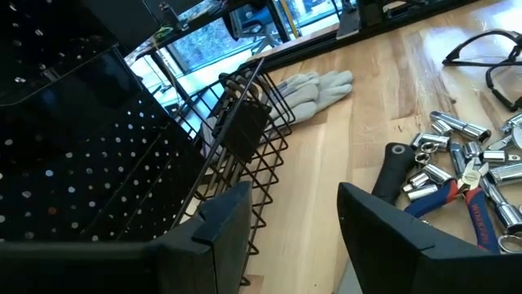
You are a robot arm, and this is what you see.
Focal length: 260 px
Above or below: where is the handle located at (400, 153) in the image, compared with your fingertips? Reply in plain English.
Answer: The handle located at (400, 153) appears above the fingertips in the image.
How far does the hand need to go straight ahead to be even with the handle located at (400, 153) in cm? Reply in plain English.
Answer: 17.3 cm in the pointing direction.
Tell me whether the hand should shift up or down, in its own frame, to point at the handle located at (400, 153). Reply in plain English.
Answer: Move down.
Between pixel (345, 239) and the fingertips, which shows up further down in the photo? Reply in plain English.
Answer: In the photo, pixel (345, 239) appears further down.
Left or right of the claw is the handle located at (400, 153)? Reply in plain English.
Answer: Going by the photo, right.
